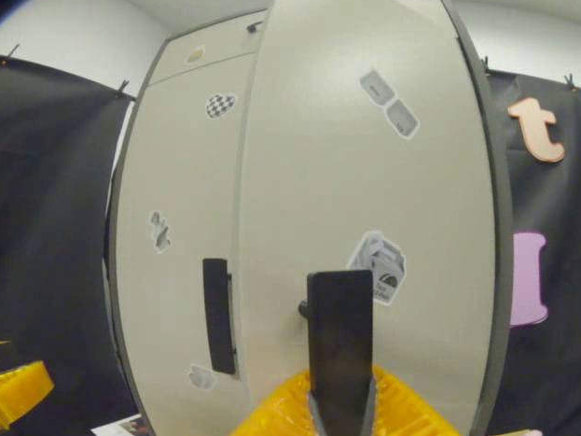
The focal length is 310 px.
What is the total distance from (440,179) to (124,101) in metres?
1.34

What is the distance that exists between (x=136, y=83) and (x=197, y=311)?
4.336 ft

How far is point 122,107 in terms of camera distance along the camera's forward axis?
108.6cm

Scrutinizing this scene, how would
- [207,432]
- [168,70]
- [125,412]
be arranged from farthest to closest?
[125,412]
[168,70]
[207,432]

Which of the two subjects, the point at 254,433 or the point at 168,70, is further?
the point at 168,70

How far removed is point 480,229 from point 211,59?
0.48 metres

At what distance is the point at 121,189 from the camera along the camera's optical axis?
0.42 meters

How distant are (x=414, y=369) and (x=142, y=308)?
37.1cm

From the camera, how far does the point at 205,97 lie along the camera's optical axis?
0.40m

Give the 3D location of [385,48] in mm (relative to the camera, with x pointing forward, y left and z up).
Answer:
(316, -108, 256)

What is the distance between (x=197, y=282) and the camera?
35.2 cm

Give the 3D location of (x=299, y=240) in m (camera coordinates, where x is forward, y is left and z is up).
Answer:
(0.294, -0.009, -0.025)

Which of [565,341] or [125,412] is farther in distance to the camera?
[125,412]

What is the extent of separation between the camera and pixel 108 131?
1035 mm

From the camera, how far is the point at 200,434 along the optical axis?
13.49 inches

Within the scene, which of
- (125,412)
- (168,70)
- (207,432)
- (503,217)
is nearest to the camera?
(503,217)

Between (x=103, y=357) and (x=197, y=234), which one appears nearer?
(x=197, y=234)

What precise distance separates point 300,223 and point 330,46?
278 millimetres

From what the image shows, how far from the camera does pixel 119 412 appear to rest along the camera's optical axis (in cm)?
82.8

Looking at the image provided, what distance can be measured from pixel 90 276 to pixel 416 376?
3.641 ft

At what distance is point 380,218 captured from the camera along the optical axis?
280 mm

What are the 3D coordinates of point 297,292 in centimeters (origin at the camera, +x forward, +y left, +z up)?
(28.9, -0.6, -8.4)

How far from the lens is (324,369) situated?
0.10 meters
